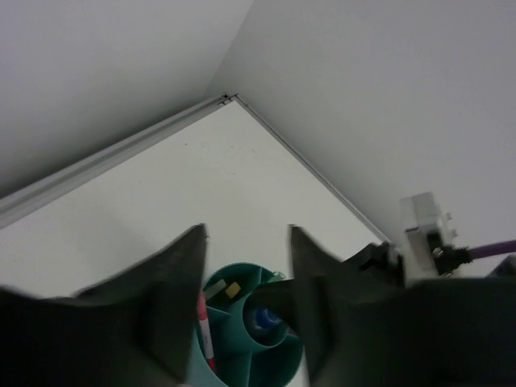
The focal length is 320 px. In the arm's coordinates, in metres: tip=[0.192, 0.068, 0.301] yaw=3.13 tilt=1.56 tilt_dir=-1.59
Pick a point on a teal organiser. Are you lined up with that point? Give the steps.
Teal organiser: pixel (247, 362)
Where the gripper would land if lowered straight down: (103, 358)
Gap right in the image ~ 0.134 m
Gap up in the image ~ -0.005 m
Image right, in the arm's axes = (cos(yaw), sin(yaw)) = (cos(3.13), sin(3.13)) = (-1.000, 0.012)
Image up, in the arm's axes = (-sin(yaw), cos(yaw)) = (-0.012, -1.000)
Move = gap right * image right + gap up * image up = 0.134 * (-1.000, 0.012) + (-0.005) * (-0.012, -1.000) = (-0.134, 0.007) m
Target = tip + move = (0.192, 0.068) + (-0.134, 0.007) = (0.058, 0.075) m
Distance to move = sqrt((-0.134)**2 + 0.007**2) = 0.134 m
Lined up (within 0.02 m)? 0.134 >= 0.02, so no
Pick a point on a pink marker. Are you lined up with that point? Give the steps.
Pink marker: pixel (208, 359)
Where the gripper would land if lowered straight down: (103, 358)
Gap right in the image ~ 0.098 m
Gap up in the image ~ -0.002 m
Image right, in the arm's axes = (cos(yaw), sin(yaw)) = (cos(3.13), sin(3.13)) = (-1.000, 0.012)
Image up, in the arm's axes = (-sin(yaw), cos(yaw)) = (-0.012, -1.000)
Move = gap right * image right + gap up * image up = 0.098 * (-1.000, 0.012) + (-0.002) * (-0.012, -1.000) = (-0.098, 0.003) m
Target = tip + move = (0.192, 0.068) + (-0.098, 0.003) = (0.094, 0.071) m
Distance to move = sqrt((-0.098)**2 + 0.003**2) = 0.098 m
Lined up (within 0.02 m)? 0.098 >= 0.02, so no
